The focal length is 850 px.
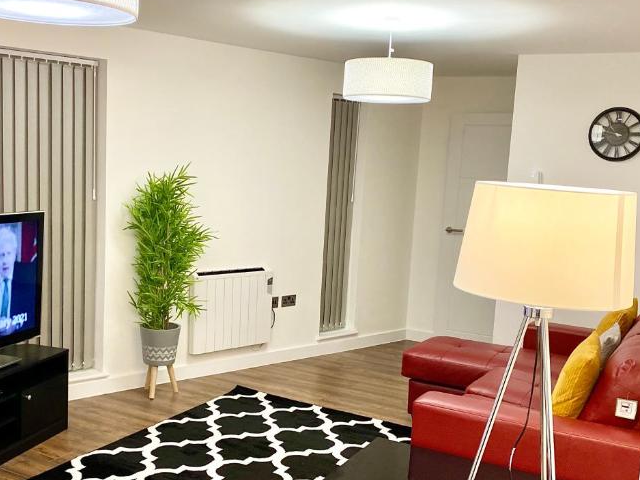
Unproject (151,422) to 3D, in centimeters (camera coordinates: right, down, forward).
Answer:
(-105, 113, 516)

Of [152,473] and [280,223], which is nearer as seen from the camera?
[152,473]

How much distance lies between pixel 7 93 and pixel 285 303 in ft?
9.58

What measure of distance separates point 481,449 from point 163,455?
2613 mm

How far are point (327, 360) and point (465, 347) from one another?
184cm

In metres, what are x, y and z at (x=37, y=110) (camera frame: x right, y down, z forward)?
(-1.76, -0.80, 5.23)

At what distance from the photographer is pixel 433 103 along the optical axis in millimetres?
8151

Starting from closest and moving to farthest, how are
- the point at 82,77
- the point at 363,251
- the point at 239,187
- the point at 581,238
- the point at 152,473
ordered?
1. the point at 581,238
2. the point at 152,473
3. the point at 82,77
4. the point at 239,187
5. the point at 363,251

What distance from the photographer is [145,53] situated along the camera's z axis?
5751mm

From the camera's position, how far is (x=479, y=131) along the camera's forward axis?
26.0 ft

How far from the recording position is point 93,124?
219 inches

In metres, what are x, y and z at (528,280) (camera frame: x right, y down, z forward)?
(0.52, 0.10, 2.16)

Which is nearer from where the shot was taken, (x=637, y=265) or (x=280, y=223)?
(x=637, y=265)

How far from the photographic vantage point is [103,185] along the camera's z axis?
18.3 ft

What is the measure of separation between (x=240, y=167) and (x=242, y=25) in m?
1.45

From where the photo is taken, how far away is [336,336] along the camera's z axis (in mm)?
7563

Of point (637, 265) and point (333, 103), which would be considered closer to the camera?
point (637, 265)

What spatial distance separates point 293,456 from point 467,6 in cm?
257

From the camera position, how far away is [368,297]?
7882 mm

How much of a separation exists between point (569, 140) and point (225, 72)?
8.28 ft

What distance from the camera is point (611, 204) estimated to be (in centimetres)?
212

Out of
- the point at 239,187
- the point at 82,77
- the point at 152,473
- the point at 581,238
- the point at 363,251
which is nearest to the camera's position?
the point at 581,238

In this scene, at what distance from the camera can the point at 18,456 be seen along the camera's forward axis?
446 centimetres
